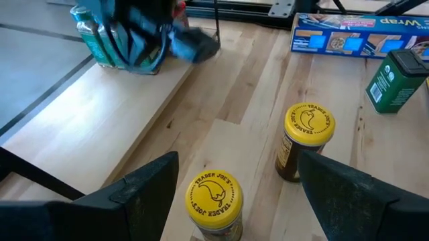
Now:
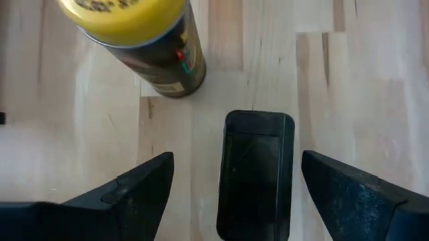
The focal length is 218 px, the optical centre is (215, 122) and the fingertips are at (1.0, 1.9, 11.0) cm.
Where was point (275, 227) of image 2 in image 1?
out of view
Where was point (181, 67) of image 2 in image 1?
[225, 238]
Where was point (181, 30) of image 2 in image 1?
[231, 226]
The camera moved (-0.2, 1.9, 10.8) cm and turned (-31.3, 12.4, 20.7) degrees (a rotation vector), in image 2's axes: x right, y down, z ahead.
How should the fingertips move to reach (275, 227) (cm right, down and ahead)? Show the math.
In image 1: out of view, so can't triangulate
Depth ≈ 9.2 cm
Right of the camera = (x − centre x) × depth ÷ focal length = (275 − 215) × 9.2 ÷ 218 = 2.5 cm
Down from the camera = (y − centre y) × depth ÷ focal length = (227 − 122) × 9.2 ÷ 218 = 4.4 cm
Offset = (right, down, depth) − fingertips = (2.5, 4.4, 9.2) − (1.0, 1.9, 11.0) = (1.5, 2.5, -1.8) cm
Is that point where the fingertips would close? no
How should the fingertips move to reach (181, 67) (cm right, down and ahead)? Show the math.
In image 1: (225, 238)
Lens distortion: small
Corrected for the turn = (225, 238) rotated by (31.3, -12.4, -20.7) degrees = (195, 110)
Disparity in y = 110 − 67 = 43 px
Pixels from centre = 110 − 122 = -12 px
Depth = (focal length × move down − pixels from centre × move ahead) ÷ disparity = (218 × 1.9 − (-12) × 10.8) ÷ 43 = (414.2 − (-129.6)) ÷ 43 = 543.8 ÷ 43 = 12.6 cm
Right of the camera = (x − centre x) × depth ÷ focal length = (181 − 215) × 12.6 ÷ 218 = -2.0 cm
Down from the camera = (y − centre y) × depth ÷ focal length = (67 − 122) × 12.6 ÷ 218 = -3.2 cm
Offset = (right, down, depth) − fingertips = (-2.0, -3.2, 12.6) − (1.0, 1.9, 11.0) = (-3.0, -5.1, 1.6) cm
Is that point where the fingertips would close? no
